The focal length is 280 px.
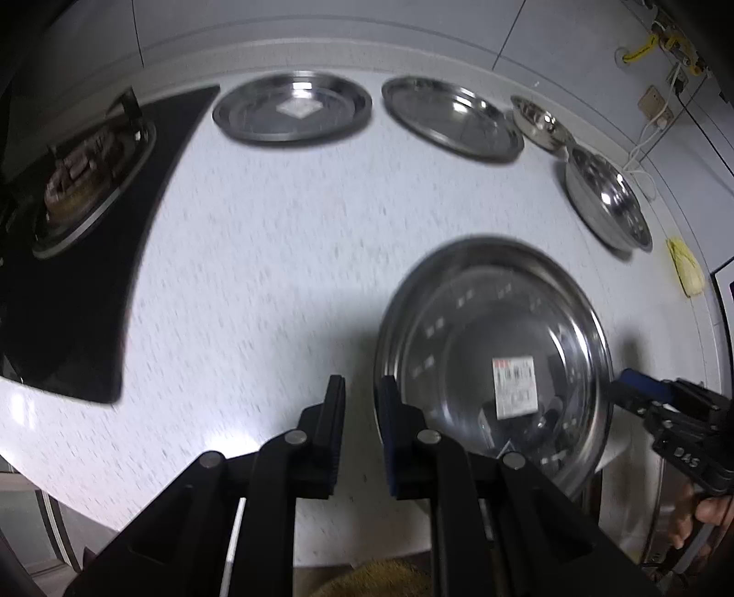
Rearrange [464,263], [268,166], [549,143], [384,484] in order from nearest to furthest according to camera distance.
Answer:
[384,484] → [464,263] → [268,166] → [549,143]

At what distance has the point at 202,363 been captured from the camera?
14.7 centimetres

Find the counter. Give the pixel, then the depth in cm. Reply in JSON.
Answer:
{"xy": [275, 257], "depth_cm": 18.0}

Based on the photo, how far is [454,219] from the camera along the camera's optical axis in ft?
0.712

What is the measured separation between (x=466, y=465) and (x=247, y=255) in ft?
0.571

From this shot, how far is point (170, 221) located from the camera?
17.8 cm

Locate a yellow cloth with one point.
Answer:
(686,271)

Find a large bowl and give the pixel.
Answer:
[608, 202]

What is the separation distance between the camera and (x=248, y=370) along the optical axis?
0.151m

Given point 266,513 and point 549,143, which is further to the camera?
point 549,143

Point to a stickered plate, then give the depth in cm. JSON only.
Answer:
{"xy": [294, 113], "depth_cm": 24.5}

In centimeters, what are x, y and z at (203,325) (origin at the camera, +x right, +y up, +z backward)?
(-10.0, -1.0, -15.6)

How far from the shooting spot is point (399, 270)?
0.190 meters

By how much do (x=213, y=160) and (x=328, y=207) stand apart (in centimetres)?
12.7

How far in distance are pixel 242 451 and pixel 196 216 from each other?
17.1 cm

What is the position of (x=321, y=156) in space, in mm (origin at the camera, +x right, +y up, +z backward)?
(-38, 135, -222)

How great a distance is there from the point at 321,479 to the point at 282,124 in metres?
0.299

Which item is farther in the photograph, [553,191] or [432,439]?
[553,191]

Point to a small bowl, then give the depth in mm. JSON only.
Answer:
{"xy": [539, 122], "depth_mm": 323}

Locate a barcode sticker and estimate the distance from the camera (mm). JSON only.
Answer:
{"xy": [515, 388], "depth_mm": 166}

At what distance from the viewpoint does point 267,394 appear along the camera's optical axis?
5.84 inches

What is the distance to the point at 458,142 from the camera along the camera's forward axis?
248 millimetres

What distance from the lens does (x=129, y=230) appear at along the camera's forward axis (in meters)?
0.164
